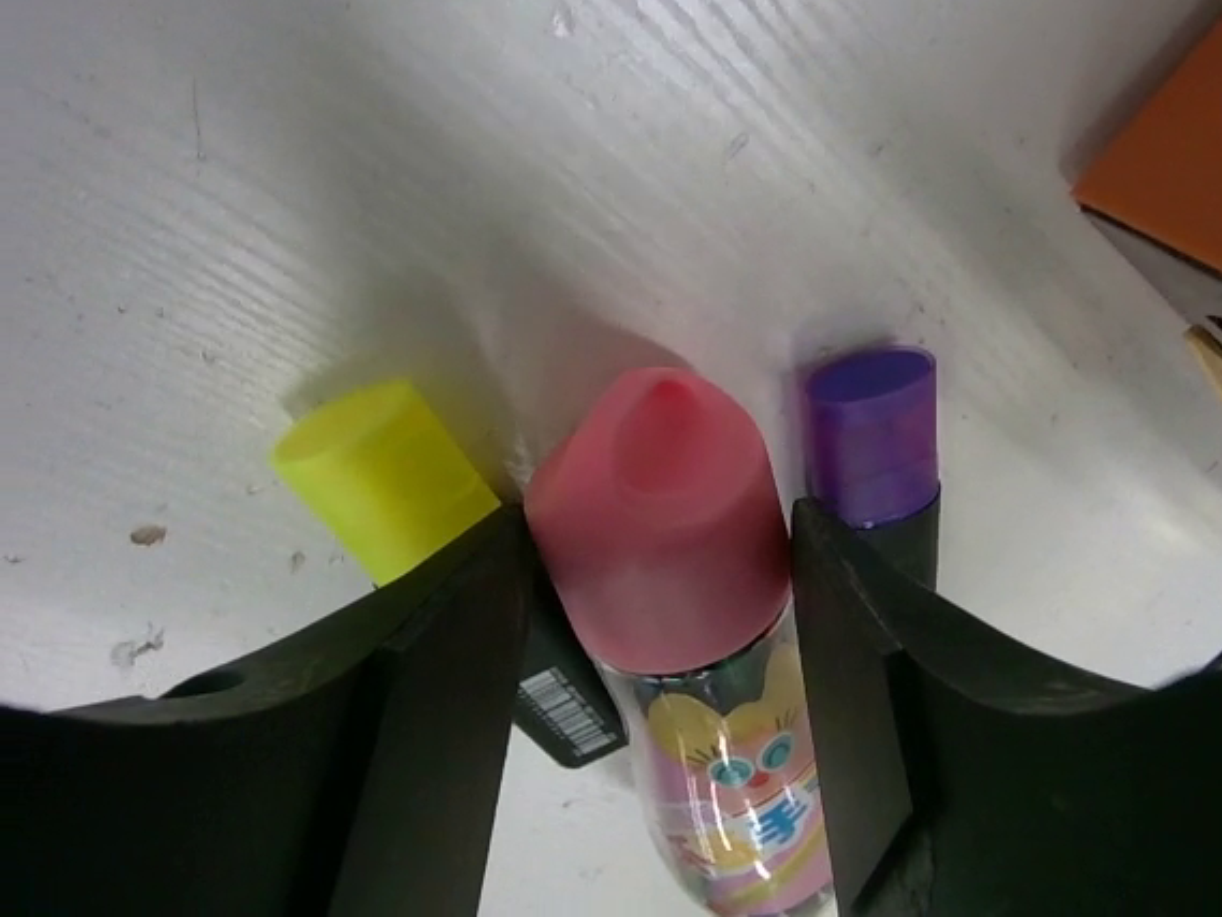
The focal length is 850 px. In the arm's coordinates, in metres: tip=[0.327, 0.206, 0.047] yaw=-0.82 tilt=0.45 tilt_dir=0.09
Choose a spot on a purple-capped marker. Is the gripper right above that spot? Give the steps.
Purple-capped marker: pixel (870, 400)
Spot straight below the gripper: (661, 517)
Offset right in the picture ≈ 0.041 m
Offset up in the picture ≈ 0.014 m
Picture right, in the arm's axes = (cos(yaw), sin(yaw)) = (cos(-0.82), sin(-0.82)) = (0.682, -0.731)
Picture up, in the arm's axes = (-sin(yaw), cos(yaw)) = (0.731, 0.682)
Move = offset right × picture right + offset up × picture up = 0.041 × (0.682, -0.731) + 0.014 × (0.731, 0.682) = (0.038, -0.020) m
Goal = tip + move = (0.327, 0.206) + (0.038, -0.020) = (0.365, 0.186) m
Length of the move = √(0.038² + (-0.020)²) = 0.043 m
Lined up (within 0.02 m)? 0.043 ≥ 0.02, so no
